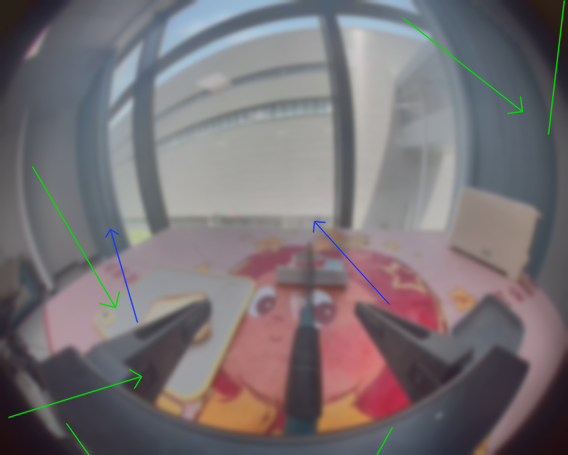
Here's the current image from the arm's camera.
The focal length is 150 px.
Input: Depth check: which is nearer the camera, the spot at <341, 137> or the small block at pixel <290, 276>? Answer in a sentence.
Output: Between the small block at pixel <290, 276> and the spot at <341, 137>, the nearer to the camera turns out to be the small block at pixel <290, 276>.
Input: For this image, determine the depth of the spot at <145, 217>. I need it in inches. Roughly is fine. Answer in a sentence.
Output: The distance between the lens and the spot at <145, 217> is 42 inches.
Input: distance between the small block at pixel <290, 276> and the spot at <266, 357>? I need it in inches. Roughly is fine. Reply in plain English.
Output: Straight-line distance, the small block at pixel <290, 276> to the spot at <266, 357>: 5 inches.
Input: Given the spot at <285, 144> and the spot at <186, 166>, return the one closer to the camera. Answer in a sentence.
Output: Checking the spot at <285, 144> against the spot at <186, 166>, the one with less depth is the spot at <285, 144>.
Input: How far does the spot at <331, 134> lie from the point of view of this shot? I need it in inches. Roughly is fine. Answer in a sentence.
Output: The picture puts the spot at <331, 134> at a depth of 28 inches.
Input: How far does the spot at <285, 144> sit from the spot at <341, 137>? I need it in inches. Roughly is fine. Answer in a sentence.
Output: distance from the spot at <341, 137> to the spot at <285, 144> is roughly 13 inches
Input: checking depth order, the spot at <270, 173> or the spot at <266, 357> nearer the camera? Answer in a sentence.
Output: Checking the spot at <270, 173> against the spot at <266, 357>, the one with less depth is the spot at <266, 357>.
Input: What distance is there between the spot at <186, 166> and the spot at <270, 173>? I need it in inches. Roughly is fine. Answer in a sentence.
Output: From the spot at <186, 166> to the spot at <270, 173> it is 26 inches.
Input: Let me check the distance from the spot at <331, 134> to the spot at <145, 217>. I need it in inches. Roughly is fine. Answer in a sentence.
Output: The actual distance between the spot at <331, 134> and the spot at <145, 217> is close to 60 inches.
